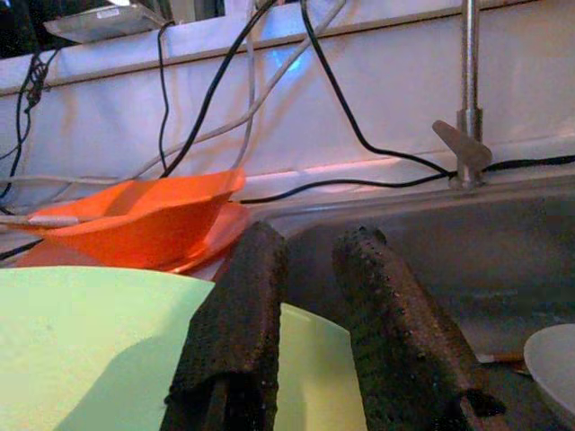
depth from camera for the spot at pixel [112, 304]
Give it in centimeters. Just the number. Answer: 12
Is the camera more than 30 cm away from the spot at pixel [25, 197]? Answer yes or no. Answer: Yes.
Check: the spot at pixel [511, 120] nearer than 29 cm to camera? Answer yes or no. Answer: No.
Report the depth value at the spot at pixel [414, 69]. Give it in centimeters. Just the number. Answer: 45
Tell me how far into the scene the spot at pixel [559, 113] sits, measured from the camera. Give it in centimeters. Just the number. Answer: 46
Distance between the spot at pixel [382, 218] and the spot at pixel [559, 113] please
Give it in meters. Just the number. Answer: 0.28
